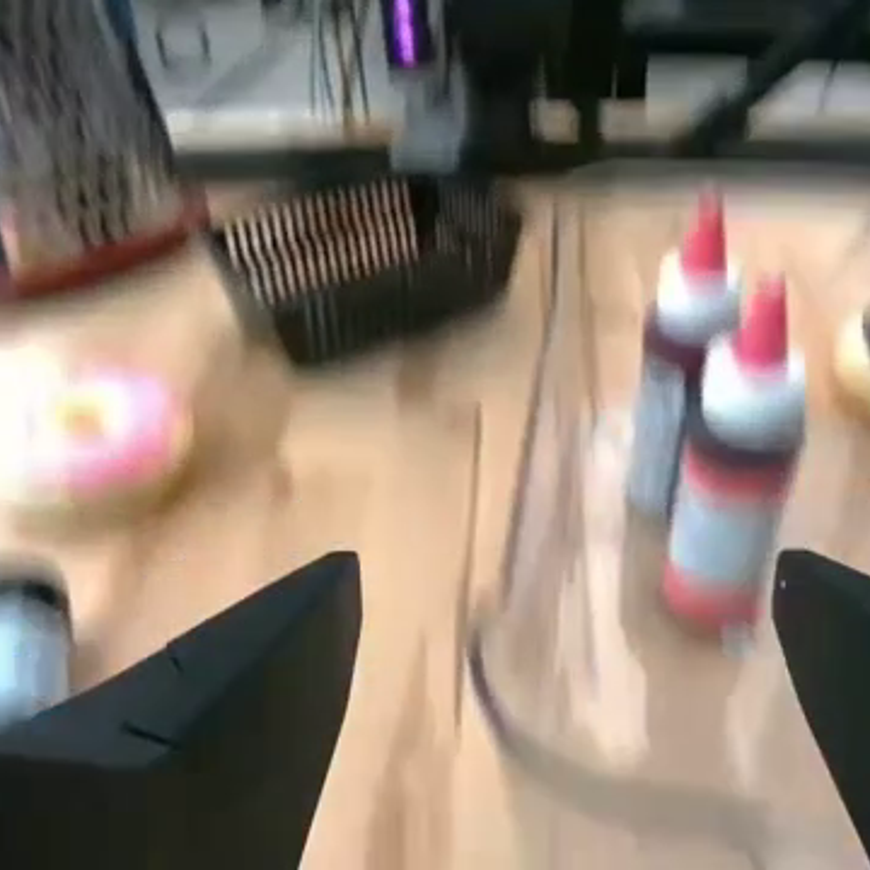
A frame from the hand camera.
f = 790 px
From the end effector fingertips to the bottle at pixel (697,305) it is 6.4 inches.
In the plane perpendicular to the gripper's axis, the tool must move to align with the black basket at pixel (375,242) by 3.5 inches to the left and 0.3 inches up.
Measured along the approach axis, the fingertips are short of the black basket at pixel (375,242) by 15.4 inches.
